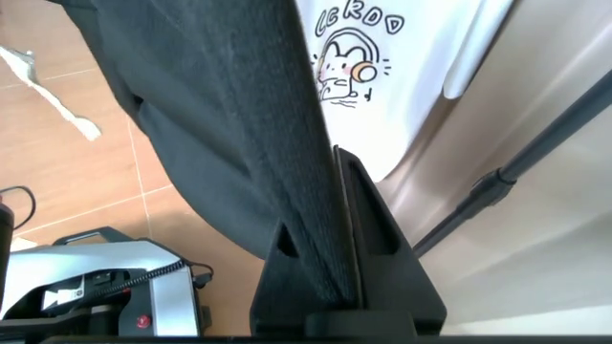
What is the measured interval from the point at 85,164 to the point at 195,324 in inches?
35.10

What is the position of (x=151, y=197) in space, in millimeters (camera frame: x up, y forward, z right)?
(-98, 1212, -595)

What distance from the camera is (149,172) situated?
1272mm

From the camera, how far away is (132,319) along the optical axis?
2.568 ft

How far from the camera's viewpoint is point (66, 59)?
1.584 m

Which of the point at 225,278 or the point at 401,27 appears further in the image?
the point at 225,278

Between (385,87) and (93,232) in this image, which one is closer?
(385,87)

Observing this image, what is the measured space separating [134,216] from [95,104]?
656mm

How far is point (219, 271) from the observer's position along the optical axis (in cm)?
108.7

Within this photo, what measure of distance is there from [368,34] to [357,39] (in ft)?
0.069

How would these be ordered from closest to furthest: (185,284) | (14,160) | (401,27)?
1. (401,27)
2. (185,284)
3. (14,160)

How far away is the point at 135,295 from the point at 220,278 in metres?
0.305

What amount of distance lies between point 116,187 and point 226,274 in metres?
0.578

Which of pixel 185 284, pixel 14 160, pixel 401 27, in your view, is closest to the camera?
pixel 401 27

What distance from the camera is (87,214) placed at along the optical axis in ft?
3.773

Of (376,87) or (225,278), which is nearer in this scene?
(376,87)

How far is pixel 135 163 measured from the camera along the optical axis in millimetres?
1285

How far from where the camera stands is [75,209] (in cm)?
115.7

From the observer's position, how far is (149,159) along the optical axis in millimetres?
1303

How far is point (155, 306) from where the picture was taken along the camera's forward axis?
2.594 feet

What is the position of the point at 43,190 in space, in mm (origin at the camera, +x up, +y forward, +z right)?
(-71, 1187, -1009)

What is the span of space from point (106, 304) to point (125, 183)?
0.531 metres

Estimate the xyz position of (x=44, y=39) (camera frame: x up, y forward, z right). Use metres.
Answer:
(0.723, 1.650, -1.398)
